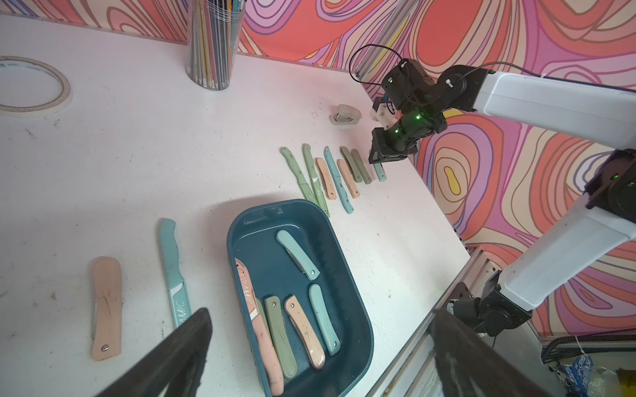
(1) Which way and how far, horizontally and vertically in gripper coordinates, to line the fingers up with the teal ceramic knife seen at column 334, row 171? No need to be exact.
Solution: The alignment correction needed for the teal ceramic knife seen at column 334, row 171 in gripper coordinates is 36 millimetres right and 98 millimetres down.
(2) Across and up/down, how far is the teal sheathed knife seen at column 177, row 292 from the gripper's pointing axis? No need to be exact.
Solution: To line the gripper up with the teal sheathed knife seen at column 177, row 292 in its own frame, it should move 174 millimetres left and 137 millimetres down.
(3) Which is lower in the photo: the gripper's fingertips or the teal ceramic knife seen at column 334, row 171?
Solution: In the photo, the gripper's fingertips appear lower than the teal ceramic knife seen at column 334, row 171.
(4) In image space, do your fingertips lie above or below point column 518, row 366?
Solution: The fingertips appear above point column 518, row 366 in the shot.
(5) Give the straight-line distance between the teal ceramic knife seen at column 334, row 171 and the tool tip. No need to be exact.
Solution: Something like 431 millimetres.
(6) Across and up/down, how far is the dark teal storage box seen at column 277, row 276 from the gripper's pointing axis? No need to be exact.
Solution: The alignment correction needed for the dark teal storage box seen at column 277, row 276 in the gripper's frame is 64 millimetres left and 170 millimetres down.
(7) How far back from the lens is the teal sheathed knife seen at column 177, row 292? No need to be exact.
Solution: The teal sheathed knife seen at column 177, row 292 sits about 274 millimetres away.
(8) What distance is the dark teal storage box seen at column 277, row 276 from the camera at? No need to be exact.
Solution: 340 millimetres.
